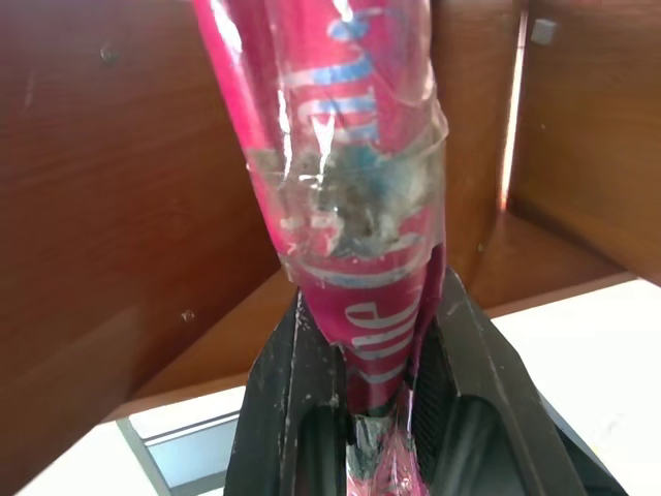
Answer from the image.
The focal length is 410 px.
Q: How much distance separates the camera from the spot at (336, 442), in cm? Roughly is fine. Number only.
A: 6
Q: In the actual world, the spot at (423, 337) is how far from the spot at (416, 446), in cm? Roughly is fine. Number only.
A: 2
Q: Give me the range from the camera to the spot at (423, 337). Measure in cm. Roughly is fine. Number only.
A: 7
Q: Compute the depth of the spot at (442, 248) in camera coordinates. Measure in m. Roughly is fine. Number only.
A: 0.07
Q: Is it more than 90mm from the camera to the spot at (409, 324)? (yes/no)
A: No.
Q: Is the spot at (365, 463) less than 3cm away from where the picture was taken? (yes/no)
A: No.
